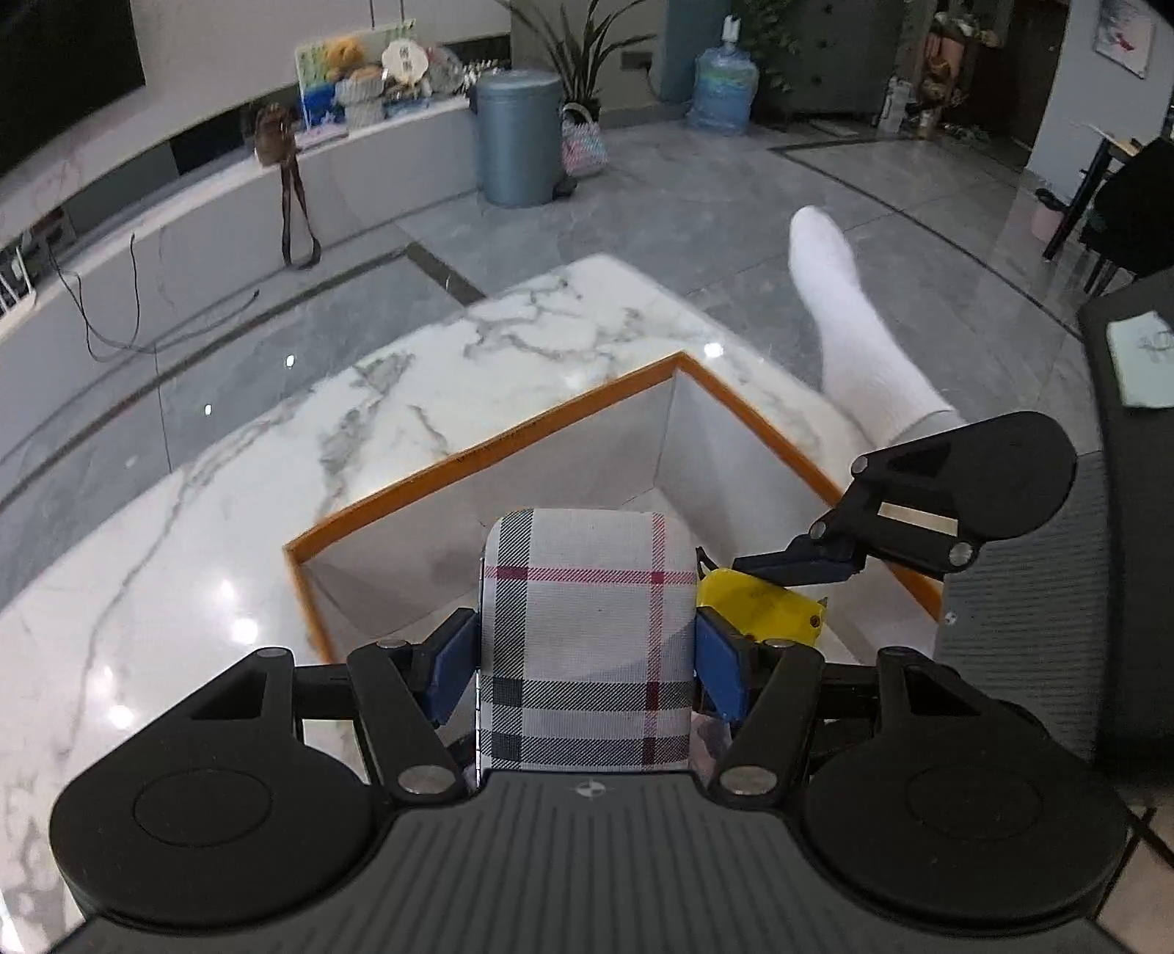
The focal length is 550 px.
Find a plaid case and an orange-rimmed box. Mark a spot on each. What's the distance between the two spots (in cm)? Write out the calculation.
Plaid case: pixel (588, 632), depth ≈ 13.8 cm
Orange-rimmed box: pixel (742, 412), depth ≈ 25.3 cm
Gap across the image ≈ 10.4 cm
Depth gap = 25.3 - 13.8 = 11.5 cm
Straight-line distance = sqrt(gap across the image^2 + depth gap^2) = sqrt(10.4^2 + 11.5^2) = 15.5 cm
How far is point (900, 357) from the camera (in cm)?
37.0
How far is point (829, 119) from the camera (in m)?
2.399
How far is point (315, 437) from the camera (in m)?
0.384
